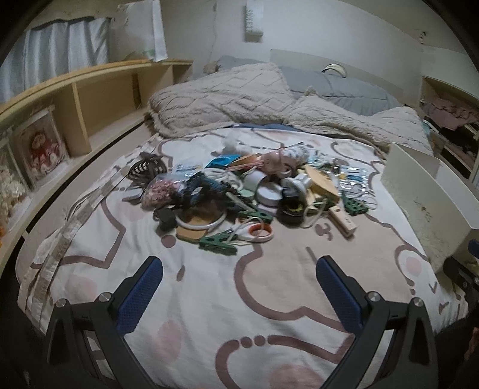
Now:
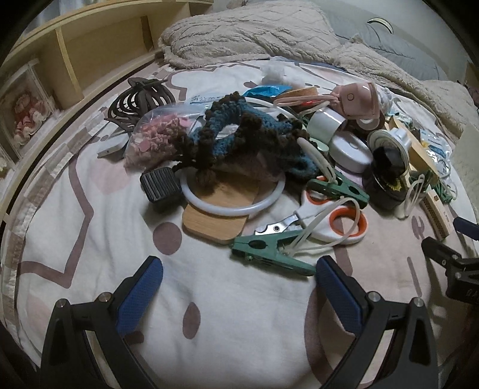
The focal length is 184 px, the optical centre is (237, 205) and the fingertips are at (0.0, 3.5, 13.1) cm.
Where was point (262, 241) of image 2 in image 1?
[212, 238]
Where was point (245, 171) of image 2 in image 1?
[206, 210]
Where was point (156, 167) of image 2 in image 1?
[161, 208]
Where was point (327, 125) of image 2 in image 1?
[253, 181]
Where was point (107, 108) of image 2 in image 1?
[122, 169]
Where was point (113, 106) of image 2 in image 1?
[130, 171]
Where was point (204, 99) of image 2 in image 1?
[184, 168]
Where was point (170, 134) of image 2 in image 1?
[168, 191]
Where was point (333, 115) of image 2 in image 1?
[257, 174]
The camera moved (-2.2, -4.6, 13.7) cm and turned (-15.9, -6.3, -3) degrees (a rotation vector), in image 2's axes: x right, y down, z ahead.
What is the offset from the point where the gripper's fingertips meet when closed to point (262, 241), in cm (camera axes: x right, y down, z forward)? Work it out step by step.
Same point in image 1: (212, 238)
Lens distortion: small
Without the rotation = (212, 238) rotated by (15.9, 6.3, 3) degrees = (232, 186)
Shift in y = 186 − 241 = -55 px
Pixels from centre = 186 − 205 = -19 px
Depth = (focal length × move down − pixels from centre × move ahead) ÷ shift = (184 × (-4.6) − (-19) × 13.7) ÷ (-55) = (-846.4 − (-260.3)) ÷ (-55) = -586.1 ÷ (-55) = 10.7 cm
Right of the camera = (x − centre x) × depth ÷ focal length = (262 − 237) × 10.7 ÷ 184 = 1.5 cm
Down from the camera = (y − centre y) × depth ÷ focal length = (241 − 205) × 10.7 ÷ 184 = 2.1 cm
Offset = (right, down, depth) − fingertips = (1.5, 2.1, 10.7) − (0.0, 3.5, 13.1) = (1.5, -1.4, -2.4) cm
Would closing now pinch that exact spot? no
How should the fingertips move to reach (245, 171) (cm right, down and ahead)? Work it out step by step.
Same point in image 1: (206, 210)
Lens distortion: too large to triangulate
Estimated depth ≈ 13.6 cm
Right of the camera = (x − centre x) × depth ÷ focal length = (245 − 237) × 13.6 ÷ 184 = 0.6 cm
Down from the camera = (y − centre y) × depth ÷ focal length = (171 − 205) × 13.6 ÷ 184 = -2.5 cm
Offset = (right, down, depth) − fingertips = (0.6, -2.5, 13.6) − (0.0, 3.5, 13.1) = (0.6, -6.0, 0.5) cm
Would closing now pinch that exact spot? no
